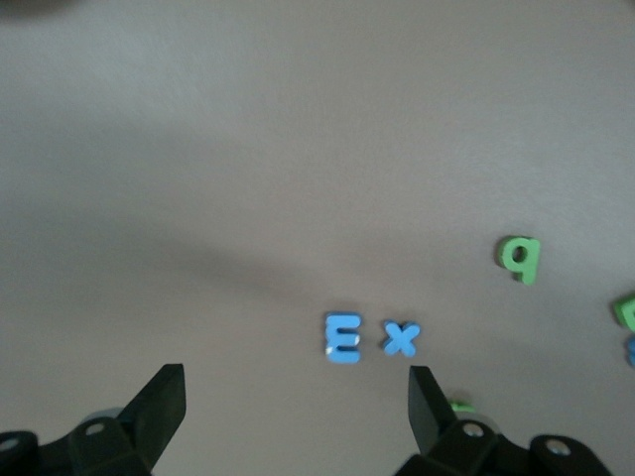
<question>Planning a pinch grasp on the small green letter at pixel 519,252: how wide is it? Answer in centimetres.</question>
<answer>Approximately 2.7cm.</answer>
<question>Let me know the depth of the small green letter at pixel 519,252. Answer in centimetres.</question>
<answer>Approximately 26.3cm.</answer>
